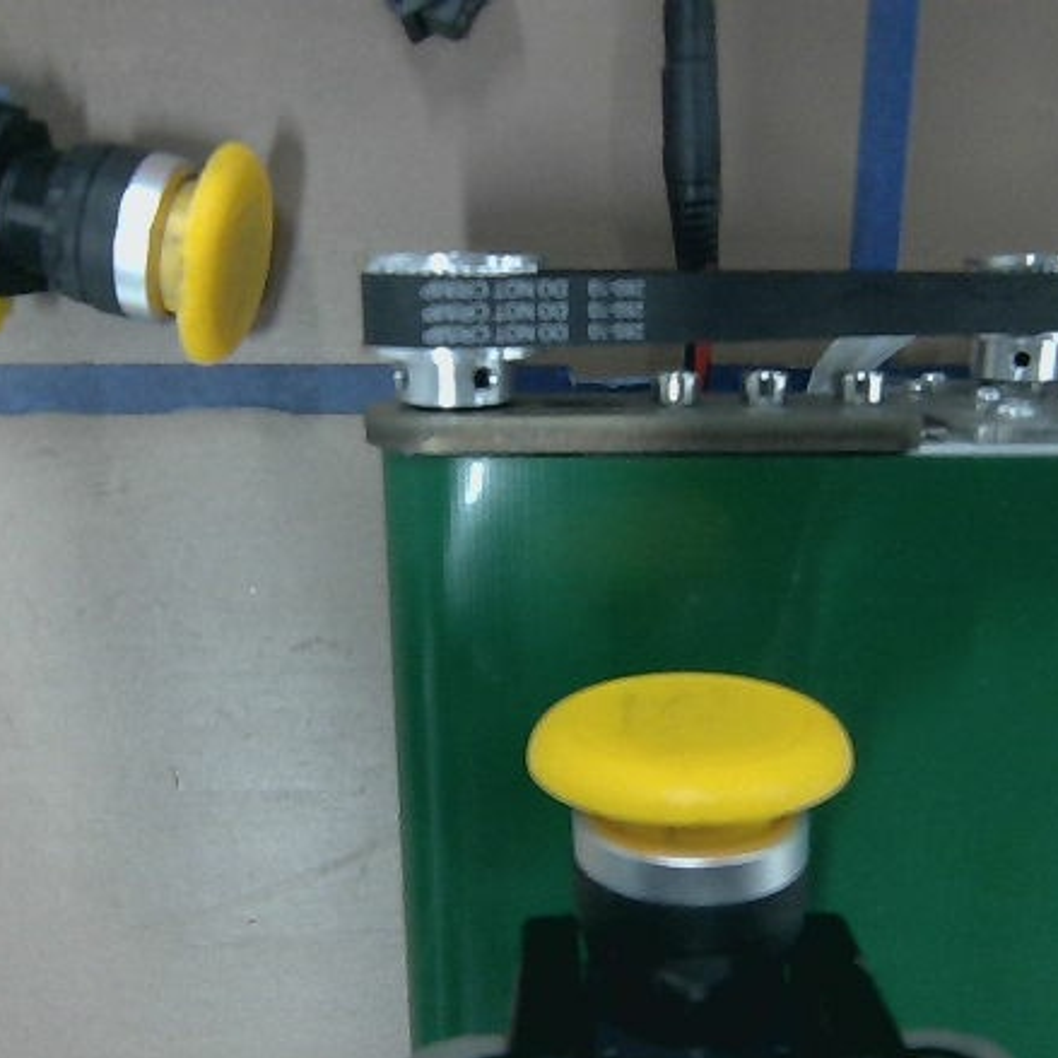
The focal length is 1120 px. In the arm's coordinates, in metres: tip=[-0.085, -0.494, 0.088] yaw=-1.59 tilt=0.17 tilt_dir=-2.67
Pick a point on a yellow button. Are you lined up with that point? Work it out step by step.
Yellow button: at (680, 748)
Spot straight below the gripper: (681, 983)
Gap right in the image ~ -0.003 m
Gap up in the image ~ 0.044 m
Image right, in the arm's axes = (cos(yaw), sin(yaw)) = (cos(-1.59), sin(-1.59)) = (-0.019, -1.000)
Image up, in the arm's axes = (-sin(yaw), cos(yaw)) = (1.000, -0.019)
Move = gap right * image right + gap up * image up = -0.003 * (-0.019, -1.000) + 0.044 * (1.000, -0.019) = (0.044, 0.002) m
Goal = tip + move = (-0.085, -0.494) + (0.044, 0.002) = (-0.041, -0.492) m
Length of the move = sqrt(0.044**2 + 0.002**2) = 0.044 m
Lined up (within 0.02 m)? 0.044 >= 0.02, so no
